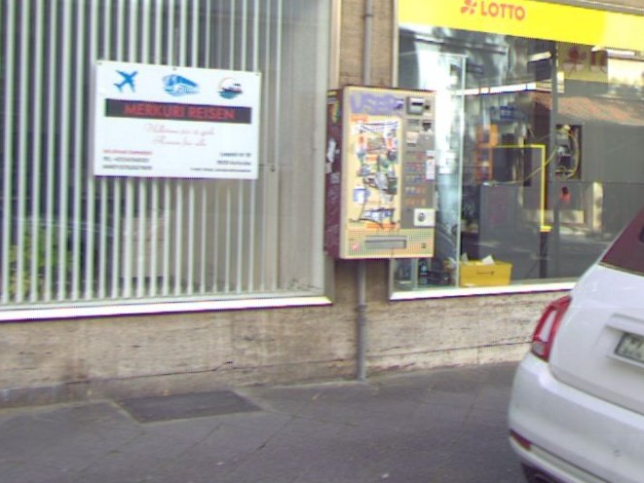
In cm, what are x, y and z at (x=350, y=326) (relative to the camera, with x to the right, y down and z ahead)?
(18, 53, 630)

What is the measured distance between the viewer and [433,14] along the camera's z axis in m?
6.48

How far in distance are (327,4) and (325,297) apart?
1.80 meters

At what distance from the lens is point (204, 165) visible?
19.1 feet

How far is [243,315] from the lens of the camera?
5.92 m

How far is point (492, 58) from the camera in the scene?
1300 cm

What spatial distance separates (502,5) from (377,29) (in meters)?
1.10

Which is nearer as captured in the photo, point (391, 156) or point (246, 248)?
point (391, 156)

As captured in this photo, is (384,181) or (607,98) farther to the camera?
(607,98)

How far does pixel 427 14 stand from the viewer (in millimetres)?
6457

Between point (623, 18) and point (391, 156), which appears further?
point (623, 18)

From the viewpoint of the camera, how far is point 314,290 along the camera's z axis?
626cm

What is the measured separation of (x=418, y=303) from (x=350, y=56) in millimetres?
1676

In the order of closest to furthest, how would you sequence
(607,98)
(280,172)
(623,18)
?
(280,172), (623,18), (607,98)

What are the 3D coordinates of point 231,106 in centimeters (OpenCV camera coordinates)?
(-56, -80, 591)

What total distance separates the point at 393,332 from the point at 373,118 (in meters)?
1.45

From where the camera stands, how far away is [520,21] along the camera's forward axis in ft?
22.4

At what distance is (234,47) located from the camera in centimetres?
745

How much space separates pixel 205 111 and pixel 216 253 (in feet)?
5.73

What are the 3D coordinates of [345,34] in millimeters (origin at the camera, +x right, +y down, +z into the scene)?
(156, -1295, 6160)

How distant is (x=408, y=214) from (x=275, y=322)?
106 cm

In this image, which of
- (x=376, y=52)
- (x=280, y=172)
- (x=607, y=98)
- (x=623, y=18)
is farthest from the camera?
(x=607, y=98)

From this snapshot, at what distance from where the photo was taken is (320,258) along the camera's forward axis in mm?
6125
